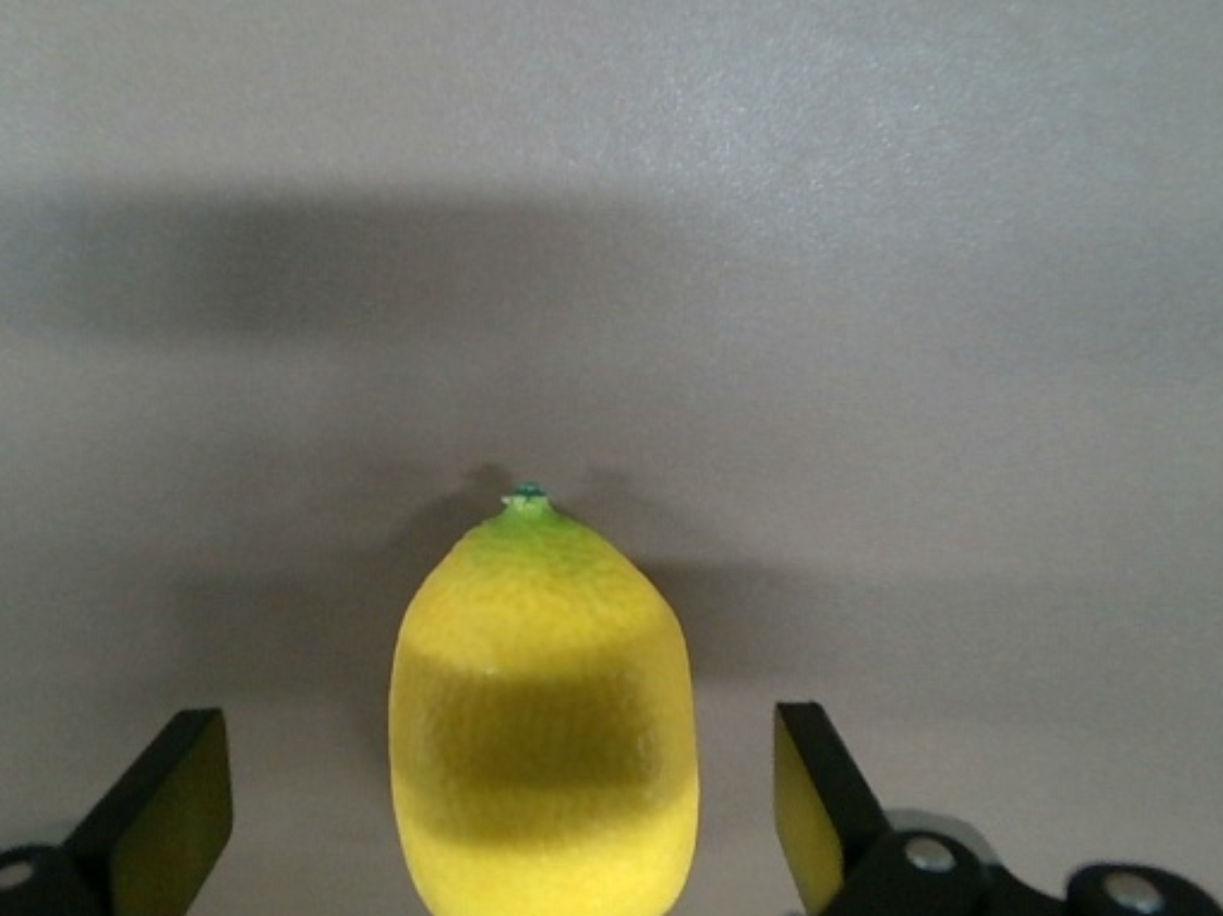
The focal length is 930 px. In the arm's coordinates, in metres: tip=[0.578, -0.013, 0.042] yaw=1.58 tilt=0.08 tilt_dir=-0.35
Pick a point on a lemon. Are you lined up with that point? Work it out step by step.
Lemon: pixel (540, 694)
Going straight down, the gripper lands at: (503, 718)
Error right in the image ≈ 0.006 m
Error up in the image ≈ 0.006 m
Image right, in the arm's axes = (cos(yaw), sin(yaw)) = (cos(1.58), sin(1.58)) = (-0.009, 1.000)
Image up, in the arm's axes = (-sin(yaw), cos(yaw)) = (-1.000, -0.009)
Move = error right * image right + error up * image up = 0.006 * (-0.009, 1.000) + 0.006 * (-1.000, -0.009) = (-0.006, 0.006) m
Goal = tip + move = (0.578, -0.013) + (-0.006, 0.006) = (0.572, -0.007) m
Length of the move = sqrt((-0.006)^2 + 0.006^2) = 0.008 m
Lined up (within 0.02 m)? 0.008 < 0.02, so yes
